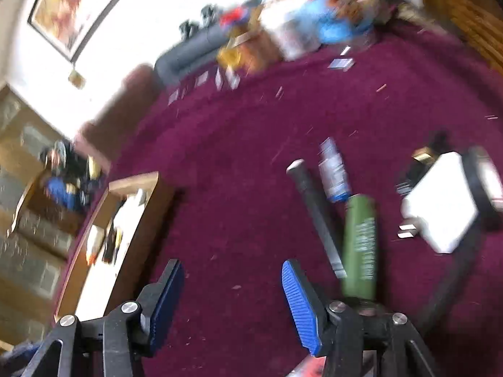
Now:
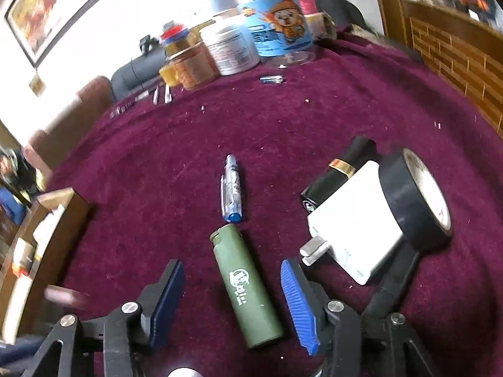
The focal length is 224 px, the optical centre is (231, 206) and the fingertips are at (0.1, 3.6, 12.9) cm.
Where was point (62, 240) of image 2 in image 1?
[149, 225]
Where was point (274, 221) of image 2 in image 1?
[376, 201]
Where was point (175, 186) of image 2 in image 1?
[274, 167]
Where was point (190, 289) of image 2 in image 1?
[313, 268]
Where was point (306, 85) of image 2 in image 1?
[378, 70]
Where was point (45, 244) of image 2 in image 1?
[132, 230]
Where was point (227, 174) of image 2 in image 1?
[329, 156]
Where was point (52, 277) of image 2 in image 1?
[141, 261]
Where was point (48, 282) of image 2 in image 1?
[136, 267]
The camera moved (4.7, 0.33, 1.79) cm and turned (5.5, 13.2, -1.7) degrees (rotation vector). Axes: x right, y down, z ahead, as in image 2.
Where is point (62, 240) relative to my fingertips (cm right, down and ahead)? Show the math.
Match in image 1: (149, 225)
Lens distortion: too large to triangulate
Estimated depth ≈ 22.1 cm
Right of the camera ≈ -21.4 cm
Down from the camera ≈ 4.4 cm
From the fingertips = (right, down, depth) - fingertips = (-21.4, 4.4, 22.1) - (0.1, 3.6, 12.9) = (-21.5, 0.8, 9.2) cm
Between the fingers? no
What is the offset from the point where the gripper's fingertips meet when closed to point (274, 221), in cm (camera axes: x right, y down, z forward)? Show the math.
Match in image 1: (376, 201)
Lens distortion: too large to triangulate
Estimated depth ≈ 14.9 cm
Right of the camera = (x - centre x) × depth / focal length = (274 - 231) × 14.9 / 224 = 2.9 cm
Down from the camera = (y - centre y) × depth / focal length = (221 - 206) × 14.9 / 224 = 1.0 cm
From the fingertips = (right, down, depth) - fingertips = (2.9, 1.0, 14.9) - (0.1, 3.6, 12.9) = (2.8, -2.6, 2.0) cm
Between the fingers? no
